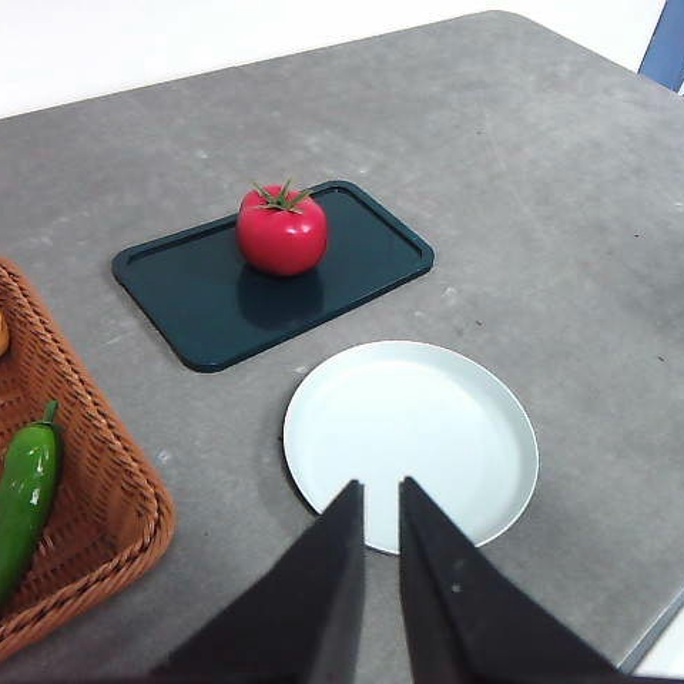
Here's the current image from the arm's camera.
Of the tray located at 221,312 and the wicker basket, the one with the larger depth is the tray.
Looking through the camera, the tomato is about 55.2 cm away.
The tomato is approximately 7.9 cm in width.
